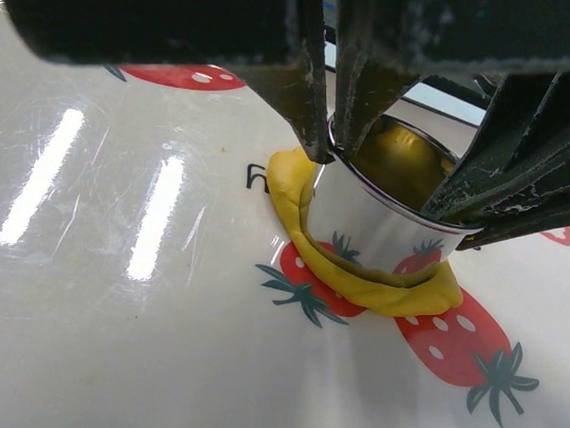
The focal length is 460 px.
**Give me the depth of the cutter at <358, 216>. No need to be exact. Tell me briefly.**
Estimated at 13 centimetres.

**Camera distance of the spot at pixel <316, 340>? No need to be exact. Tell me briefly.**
12 centimetres, roughly.

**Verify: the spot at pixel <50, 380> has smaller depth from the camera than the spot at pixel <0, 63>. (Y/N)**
Y

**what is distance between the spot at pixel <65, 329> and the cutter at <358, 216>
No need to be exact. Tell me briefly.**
Roughly 8 centimetres in a straight line.

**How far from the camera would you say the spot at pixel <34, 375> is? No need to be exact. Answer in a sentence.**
It's roughly 9 centimetres from the lens.

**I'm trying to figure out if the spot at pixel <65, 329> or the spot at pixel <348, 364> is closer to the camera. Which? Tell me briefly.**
the spot at pixel <65, 329>

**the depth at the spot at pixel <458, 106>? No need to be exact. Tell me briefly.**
Looks like 36 centimetres.

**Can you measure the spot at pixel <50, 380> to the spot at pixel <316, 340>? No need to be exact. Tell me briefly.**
About 6 centimetres apart.

